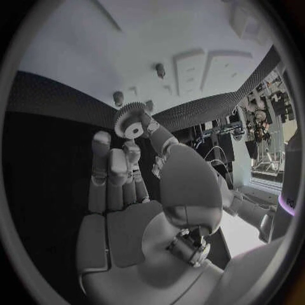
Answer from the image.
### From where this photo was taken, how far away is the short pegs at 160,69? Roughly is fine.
Around 111 millimeters.

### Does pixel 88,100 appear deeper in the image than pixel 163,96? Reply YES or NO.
NO.

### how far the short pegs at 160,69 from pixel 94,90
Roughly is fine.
Around 121 millimeters.

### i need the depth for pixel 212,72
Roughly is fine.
Around 120 millimeters.

